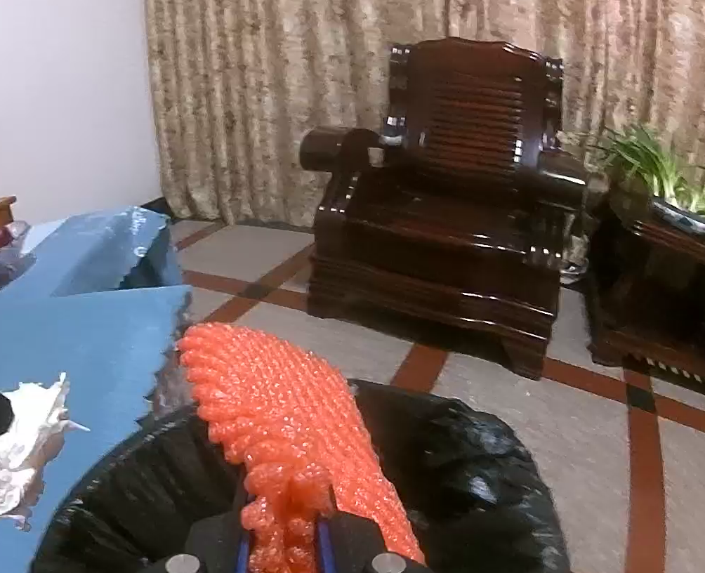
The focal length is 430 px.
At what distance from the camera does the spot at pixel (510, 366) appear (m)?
1.24 m
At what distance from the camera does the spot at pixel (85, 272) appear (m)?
0.76 m
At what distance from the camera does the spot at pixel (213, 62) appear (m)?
2.09 m
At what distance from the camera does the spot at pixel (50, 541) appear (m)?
0.19 m
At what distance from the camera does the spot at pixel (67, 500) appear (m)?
0.22 m
